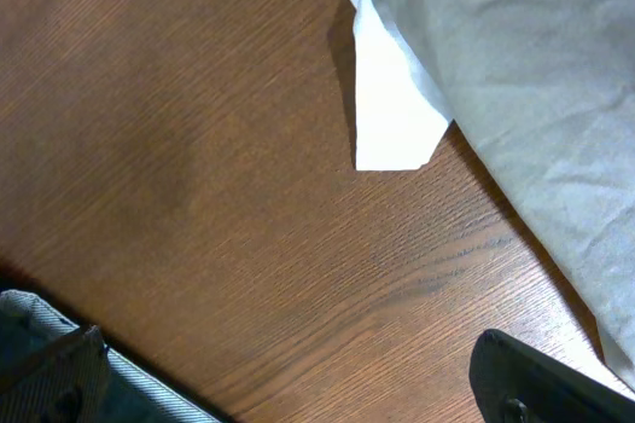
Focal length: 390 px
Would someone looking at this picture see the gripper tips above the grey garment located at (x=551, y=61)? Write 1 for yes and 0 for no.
0
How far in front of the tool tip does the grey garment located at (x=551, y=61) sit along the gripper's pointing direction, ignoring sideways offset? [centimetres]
14.7 cm
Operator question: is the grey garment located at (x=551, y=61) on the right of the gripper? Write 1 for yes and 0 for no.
1
